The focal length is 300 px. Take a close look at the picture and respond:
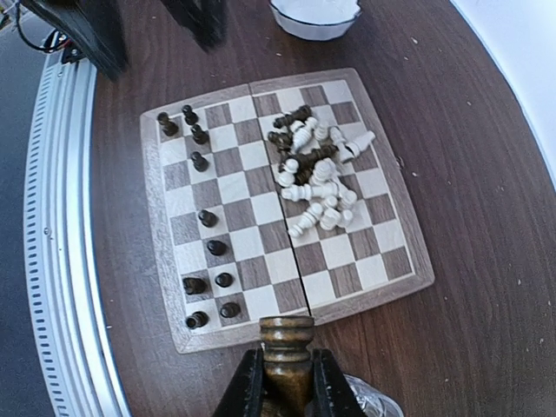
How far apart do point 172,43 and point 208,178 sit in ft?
0.837

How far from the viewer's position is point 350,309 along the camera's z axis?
0.920ft

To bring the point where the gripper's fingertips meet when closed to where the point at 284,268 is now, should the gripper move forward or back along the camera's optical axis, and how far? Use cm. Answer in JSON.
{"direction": "forward", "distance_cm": 19.7}

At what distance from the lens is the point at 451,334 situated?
298 mm

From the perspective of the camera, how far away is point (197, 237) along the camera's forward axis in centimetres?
29.4

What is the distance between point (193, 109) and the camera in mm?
332

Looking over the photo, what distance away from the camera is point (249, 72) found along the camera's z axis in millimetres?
377

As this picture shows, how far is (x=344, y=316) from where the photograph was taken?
0.916 ft

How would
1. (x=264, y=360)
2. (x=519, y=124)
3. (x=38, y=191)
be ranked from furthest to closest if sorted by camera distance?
1. (x=519, y=124)
2. (x=38, y=191)
3. (x=264, y=360)

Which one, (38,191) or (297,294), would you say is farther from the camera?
(38,191)

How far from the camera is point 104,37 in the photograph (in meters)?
0.077

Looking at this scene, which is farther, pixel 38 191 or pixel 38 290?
pixel 38 191

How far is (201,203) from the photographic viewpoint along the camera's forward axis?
0.997 ft

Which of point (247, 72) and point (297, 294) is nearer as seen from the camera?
point (297, 294)

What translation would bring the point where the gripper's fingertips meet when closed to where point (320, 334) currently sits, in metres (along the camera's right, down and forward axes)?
(0.039, 0.084, 0.205)

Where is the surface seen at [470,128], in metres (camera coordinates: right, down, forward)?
(0.282, -0.117, 0.371)

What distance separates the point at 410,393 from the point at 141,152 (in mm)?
446

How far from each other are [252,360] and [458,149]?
1.308 feet

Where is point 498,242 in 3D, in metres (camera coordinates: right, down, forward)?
(0.296, 0.050, 0.328)

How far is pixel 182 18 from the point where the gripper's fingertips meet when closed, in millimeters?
156

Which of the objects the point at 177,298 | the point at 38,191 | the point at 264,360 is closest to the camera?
the point at 264,360

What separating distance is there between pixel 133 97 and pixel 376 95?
343 millimetres

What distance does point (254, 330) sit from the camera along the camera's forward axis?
273 millimetres

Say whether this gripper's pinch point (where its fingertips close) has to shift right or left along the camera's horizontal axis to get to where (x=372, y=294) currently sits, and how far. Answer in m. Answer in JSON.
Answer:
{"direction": "right", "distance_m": 0.091}

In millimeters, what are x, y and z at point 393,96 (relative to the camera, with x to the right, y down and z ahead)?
(156, -154, 376)

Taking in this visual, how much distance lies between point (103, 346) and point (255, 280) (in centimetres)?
21.0

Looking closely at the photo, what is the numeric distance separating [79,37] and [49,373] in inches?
16.04
